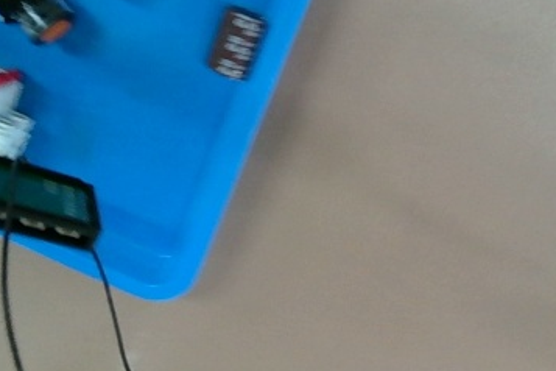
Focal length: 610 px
Q1. Is the blue tray seen at column 178, row 144 down or up from the small black chip, going by the image?
1. up
2. down
A1. 2

Q2. Please say whether the small black chip is too wide for gripper fingers that open to 40 mm.
1. Yes
2. No
A2. 2

Q3. Tell me: right or left, which way does the blue tray seen at column 178, row 144 have to move to be centred across the width of the photo?
1. right
2. left
A3. 1

